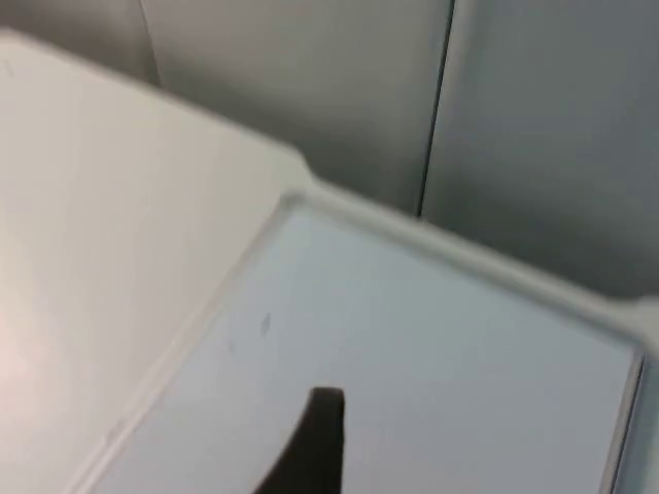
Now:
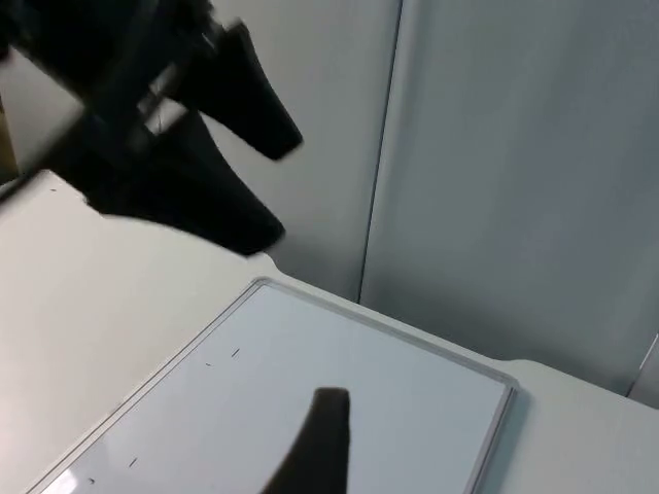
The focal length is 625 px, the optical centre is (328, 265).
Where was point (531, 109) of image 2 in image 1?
out of view
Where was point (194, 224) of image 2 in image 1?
moved
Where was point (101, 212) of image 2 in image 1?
moved
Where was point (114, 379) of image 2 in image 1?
[115, 399]
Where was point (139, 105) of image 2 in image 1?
moved
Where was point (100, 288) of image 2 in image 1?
[93, 268]
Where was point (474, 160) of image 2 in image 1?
[584, 76]
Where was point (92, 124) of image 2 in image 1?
moved
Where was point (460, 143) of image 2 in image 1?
[564, 53]
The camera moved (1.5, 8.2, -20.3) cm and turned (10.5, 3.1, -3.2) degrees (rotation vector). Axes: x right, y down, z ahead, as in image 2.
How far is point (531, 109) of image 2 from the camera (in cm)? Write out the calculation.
Same point in image 1: out of view, so can't triangulate
Depth by eye ~ 70.7 cm
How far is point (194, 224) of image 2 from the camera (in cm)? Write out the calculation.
Same point in image 1: it moved, so can't triangulate
Depth by eye ~ 25.7 cm
